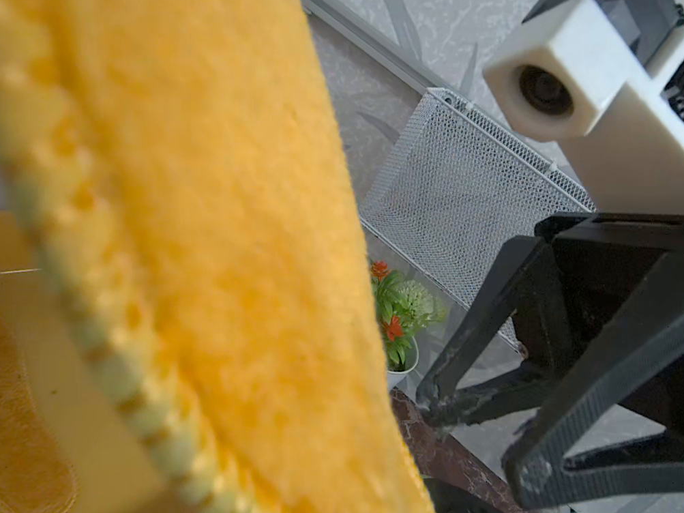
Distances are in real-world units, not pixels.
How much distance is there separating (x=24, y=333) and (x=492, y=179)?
1.812ft

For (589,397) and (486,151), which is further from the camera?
(486,151)

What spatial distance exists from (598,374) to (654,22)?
0.311 ft

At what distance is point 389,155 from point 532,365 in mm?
466

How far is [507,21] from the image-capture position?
57.7cm

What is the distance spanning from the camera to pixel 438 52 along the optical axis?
620mm

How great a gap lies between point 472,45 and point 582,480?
585 millimetres

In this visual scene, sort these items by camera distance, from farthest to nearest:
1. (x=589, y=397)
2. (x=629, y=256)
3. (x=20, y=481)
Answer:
(x=20, y=481) > (x=629, y=256) > (x=589, y=397)

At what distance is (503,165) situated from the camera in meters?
0.583

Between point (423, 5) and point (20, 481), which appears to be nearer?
point (20, 481)

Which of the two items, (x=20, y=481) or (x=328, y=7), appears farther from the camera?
(x=328, y=7)

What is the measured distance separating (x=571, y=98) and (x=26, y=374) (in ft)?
1.613

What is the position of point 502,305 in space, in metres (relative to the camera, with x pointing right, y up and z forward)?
(0.061, -0.018, 0.171)

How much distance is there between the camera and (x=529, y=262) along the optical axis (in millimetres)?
174

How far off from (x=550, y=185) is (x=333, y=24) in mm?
357

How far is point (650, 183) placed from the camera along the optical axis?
149mm

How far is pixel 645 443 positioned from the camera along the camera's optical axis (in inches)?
5.19

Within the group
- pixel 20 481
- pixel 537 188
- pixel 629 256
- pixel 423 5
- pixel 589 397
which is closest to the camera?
pixel 589 397

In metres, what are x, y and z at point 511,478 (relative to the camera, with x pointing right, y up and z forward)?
(0.045, -0.055, 0.118)

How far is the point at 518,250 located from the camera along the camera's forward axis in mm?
182

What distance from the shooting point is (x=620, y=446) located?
13.2 cm

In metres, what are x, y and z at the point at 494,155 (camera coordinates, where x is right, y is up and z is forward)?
(0.197, 0.121, 0.583)

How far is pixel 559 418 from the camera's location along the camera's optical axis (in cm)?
11.6
